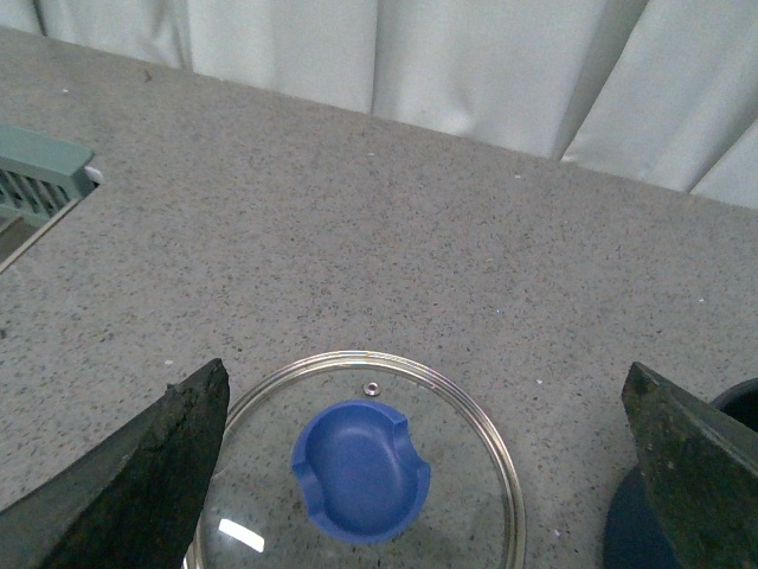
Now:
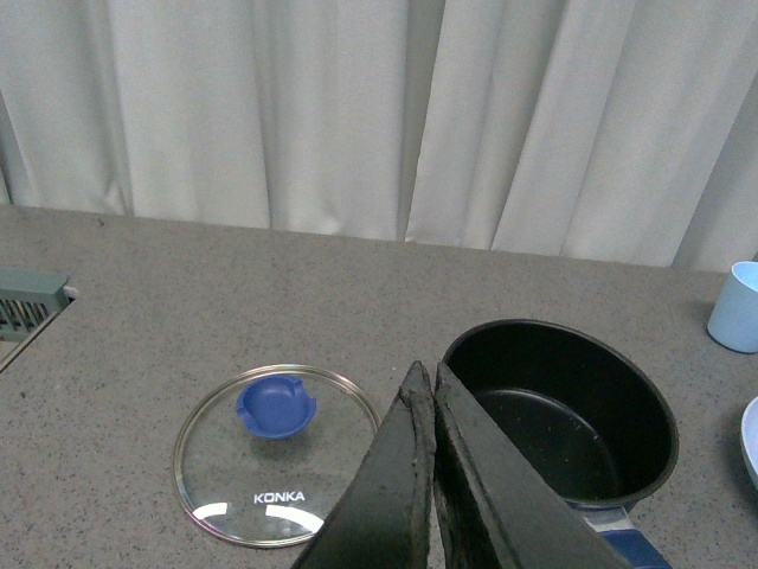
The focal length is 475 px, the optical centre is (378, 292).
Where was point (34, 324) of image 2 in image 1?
[53, 207]
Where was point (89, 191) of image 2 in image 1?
[135, 28]
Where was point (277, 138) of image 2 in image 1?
out of view
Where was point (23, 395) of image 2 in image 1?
[2, 334]
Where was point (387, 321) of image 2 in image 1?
[533, 294]
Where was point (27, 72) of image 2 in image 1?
out of view
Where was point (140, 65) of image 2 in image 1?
out of view
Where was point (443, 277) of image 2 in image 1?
[618, 230]
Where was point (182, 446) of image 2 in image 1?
hidden
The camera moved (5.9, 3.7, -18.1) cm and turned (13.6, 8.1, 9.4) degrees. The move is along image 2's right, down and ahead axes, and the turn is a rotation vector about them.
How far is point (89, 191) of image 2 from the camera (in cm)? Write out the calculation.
Same point in image 1: (135, 28)
Lens distortion: small
Corrected for the turn = (135, 28) rotated by (-13.6, -8.1, -9.4) degrees = (38, 191)
Shift in x = 38 − 89 = -51 px
Pixels from centre = 38 − 378 = -340 px
Depth = (focal length × move right − pixels from centre × move ahead) ÷ shift = (475 × 5.9 − (-340) × (-18.1)) ÷ (-51) = (2802.5 − 6154) ÷ (-51) = -3351.5 ÷ (-51) = 65.7 cm
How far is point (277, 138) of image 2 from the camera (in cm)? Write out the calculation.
Same point in image 1: out of view, so can't triangulate
Depth ≈ 61.9 cm
